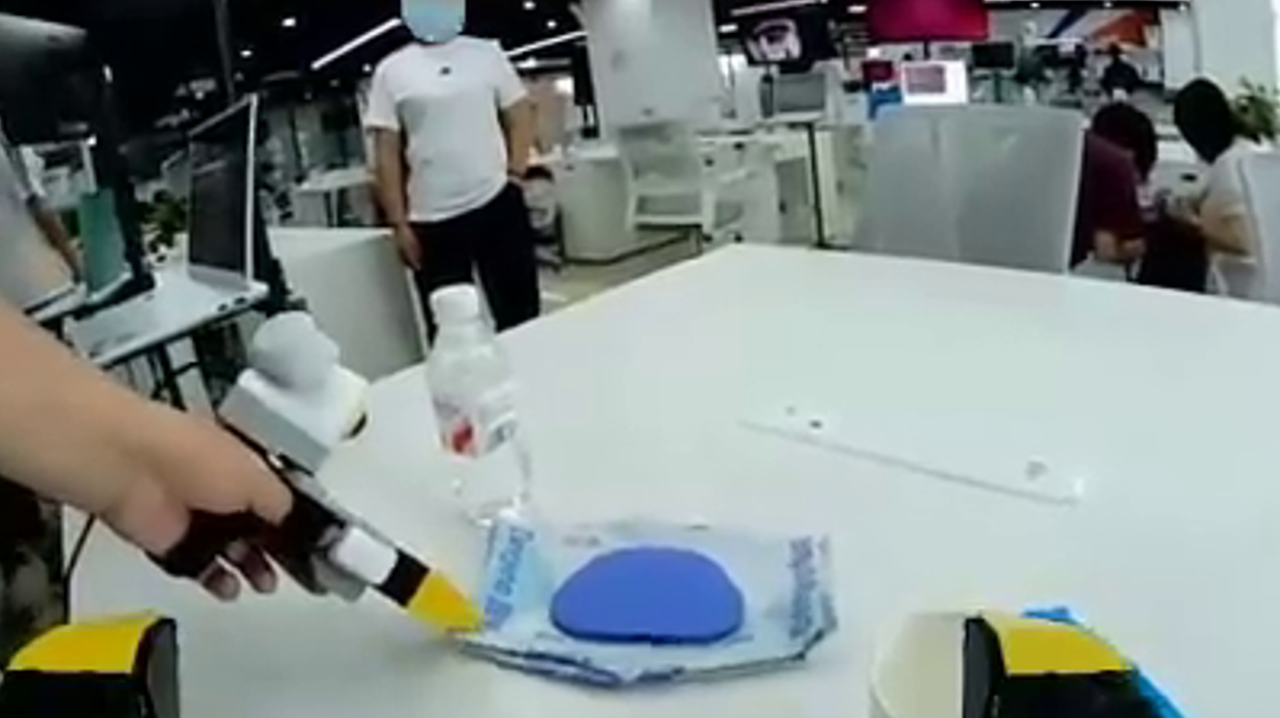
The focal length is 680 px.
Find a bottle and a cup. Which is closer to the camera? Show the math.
Bottle: at (473, 383), depth ≈ 45.8 cm
Cup: at (915, 677), depth ≈ 24.0 cm
Comparison: 24.0 < 45.8
Answer: cup
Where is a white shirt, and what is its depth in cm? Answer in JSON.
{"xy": [444, 94], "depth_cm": 185.9}
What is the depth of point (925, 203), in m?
1.049
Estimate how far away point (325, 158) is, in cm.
520.7
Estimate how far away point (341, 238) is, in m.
2.210
